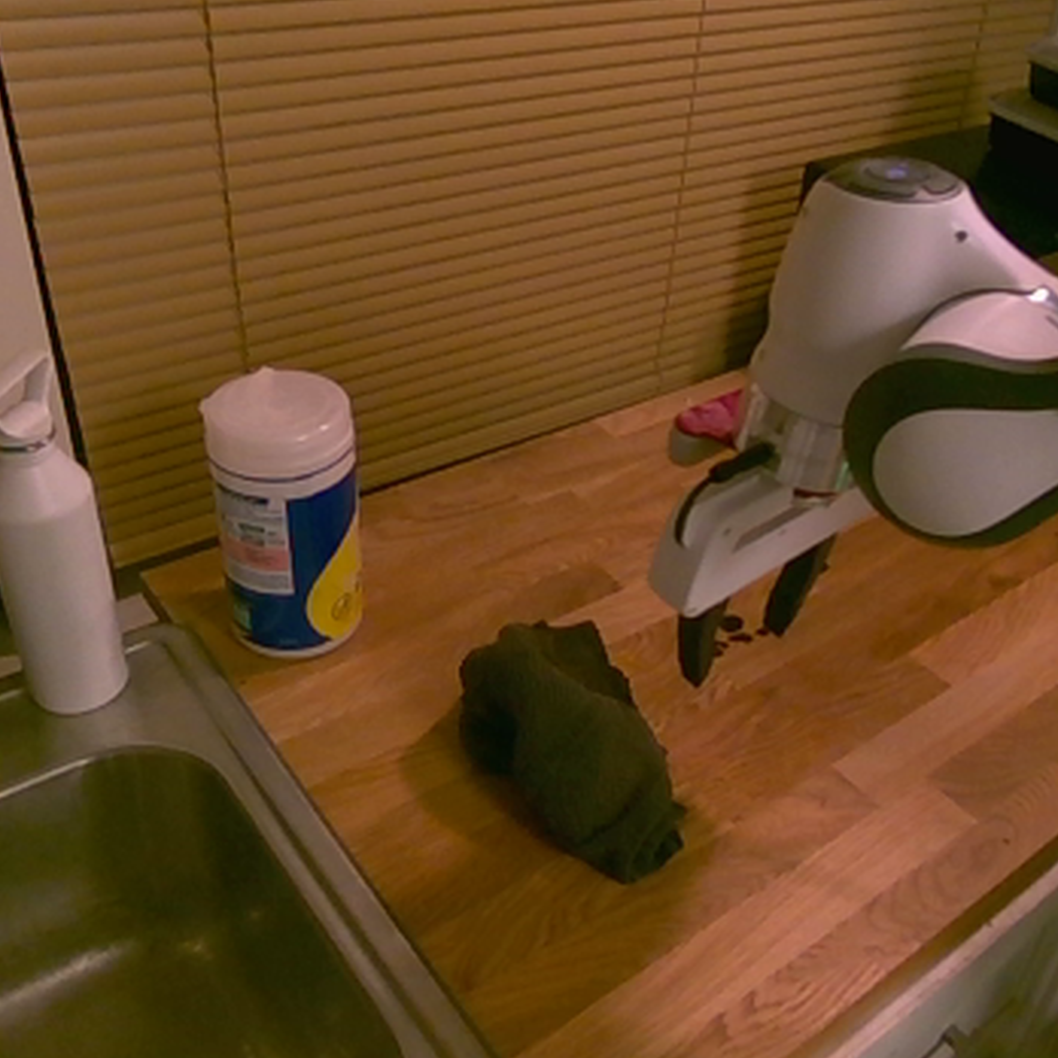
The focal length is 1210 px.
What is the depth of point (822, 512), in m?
0.751
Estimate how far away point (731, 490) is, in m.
0.679
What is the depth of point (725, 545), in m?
0.679
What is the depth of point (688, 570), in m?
0.680
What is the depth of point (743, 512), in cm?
67.3
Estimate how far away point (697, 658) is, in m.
0.774
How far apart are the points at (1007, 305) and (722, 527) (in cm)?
18.9
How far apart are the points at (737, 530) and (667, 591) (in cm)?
5.5
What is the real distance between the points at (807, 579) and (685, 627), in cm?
10.1
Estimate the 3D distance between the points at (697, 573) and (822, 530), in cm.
12.5
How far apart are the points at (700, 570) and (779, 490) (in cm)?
6.5
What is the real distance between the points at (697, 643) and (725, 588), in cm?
6.8
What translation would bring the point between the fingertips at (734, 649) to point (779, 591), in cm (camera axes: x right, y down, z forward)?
3.2, -3.8, 0.9
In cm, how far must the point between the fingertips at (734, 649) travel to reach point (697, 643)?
6.7
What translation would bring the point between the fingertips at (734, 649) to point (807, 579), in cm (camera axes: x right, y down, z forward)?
4.8, -4.8, -0.8
